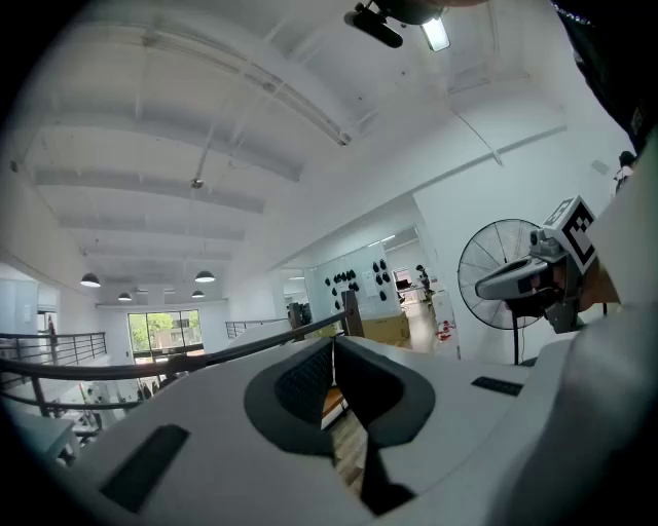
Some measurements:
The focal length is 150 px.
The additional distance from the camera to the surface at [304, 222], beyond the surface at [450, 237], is 1.29 metres.
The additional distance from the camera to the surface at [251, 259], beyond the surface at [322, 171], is 1.59 metres.
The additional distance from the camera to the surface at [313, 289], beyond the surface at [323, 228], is 2.51 metres.
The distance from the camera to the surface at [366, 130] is 1.81 metres.
